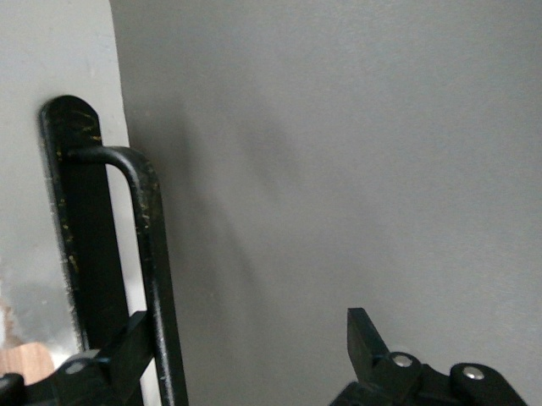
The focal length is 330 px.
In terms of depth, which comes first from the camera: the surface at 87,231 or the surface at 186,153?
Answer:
surface at 87,231
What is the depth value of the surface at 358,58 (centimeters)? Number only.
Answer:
24.9
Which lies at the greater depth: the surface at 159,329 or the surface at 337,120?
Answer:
surface at 337,120
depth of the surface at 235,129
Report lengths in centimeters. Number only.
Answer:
27.8
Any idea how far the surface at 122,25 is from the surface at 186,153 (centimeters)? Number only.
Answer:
12.2
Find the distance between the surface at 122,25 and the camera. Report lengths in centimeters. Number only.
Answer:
28.1
